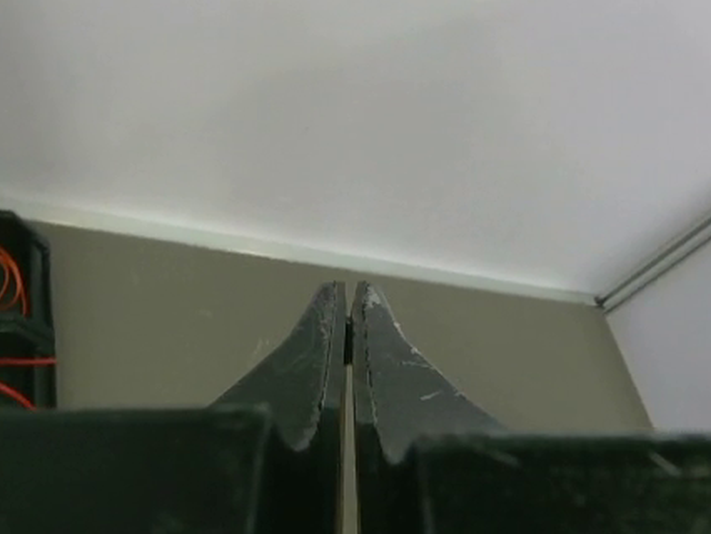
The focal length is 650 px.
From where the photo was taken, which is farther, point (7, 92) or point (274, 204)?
point (274, 204)

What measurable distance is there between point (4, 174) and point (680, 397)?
38.70 inches

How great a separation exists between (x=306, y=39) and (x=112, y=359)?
0.377 metres

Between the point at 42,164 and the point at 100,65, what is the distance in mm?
155

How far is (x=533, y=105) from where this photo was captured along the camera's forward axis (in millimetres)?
741

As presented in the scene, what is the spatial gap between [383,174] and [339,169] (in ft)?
0.187

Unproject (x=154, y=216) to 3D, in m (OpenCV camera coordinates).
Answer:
(-0.245, -0.062, 0.786)

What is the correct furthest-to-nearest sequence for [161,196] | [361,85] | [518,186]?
[518,186], [161,196], [361,85]

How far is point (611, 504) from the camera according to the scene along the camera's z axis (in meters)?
0.032

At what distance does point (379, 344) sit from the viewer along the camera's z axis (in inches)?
4.14

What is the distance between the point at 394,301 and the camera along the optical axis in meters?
0.906

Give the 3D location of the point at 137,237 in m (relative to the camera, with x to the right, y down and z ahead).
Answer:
(-0.258, -0.035, 0.766)

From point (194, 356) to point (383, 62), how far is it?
1.219 ft

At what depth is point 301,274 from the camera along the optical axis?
853mm

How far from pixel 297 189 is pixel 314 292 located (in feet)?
0.457

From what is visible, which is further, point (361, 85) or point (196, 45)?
point (361, 85)

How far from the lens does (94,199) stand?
2.451 ft

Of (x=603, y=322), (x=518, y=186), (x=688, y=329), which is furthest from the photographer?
(x=603, y=322)

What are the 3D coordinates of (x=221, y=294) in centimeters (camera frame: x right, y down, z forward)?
(-16.0, 3.2, 77.6)

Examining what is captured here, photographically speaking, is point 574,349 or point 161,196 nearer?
point 161,196

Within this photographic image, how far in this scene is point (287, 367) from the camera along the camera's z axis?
0.095 m

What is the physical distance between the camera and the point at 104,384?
0.652m

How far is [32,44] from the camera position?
0.570 metres
